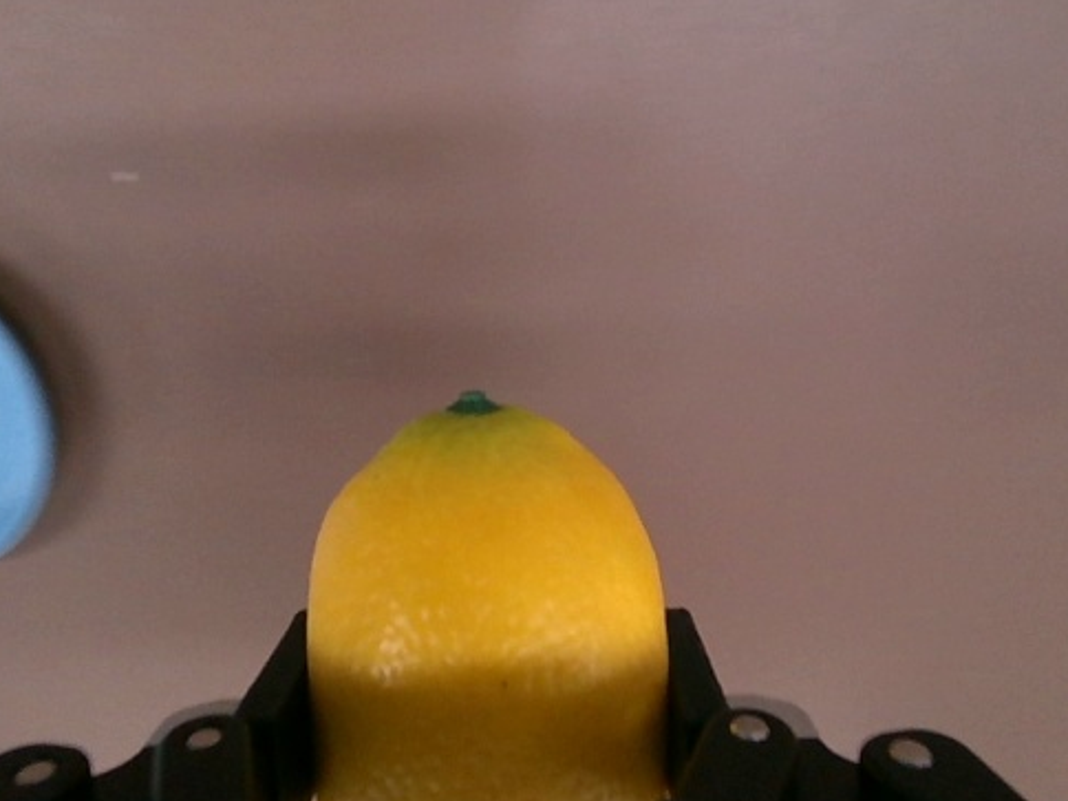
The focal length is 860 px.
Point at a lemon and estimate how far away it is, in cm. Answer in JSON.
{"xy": [488, 634], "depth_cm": 11.5}
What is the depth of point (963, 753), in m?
0.11
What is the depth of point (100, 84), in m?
0.41
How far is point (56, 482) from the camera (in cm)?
47.3
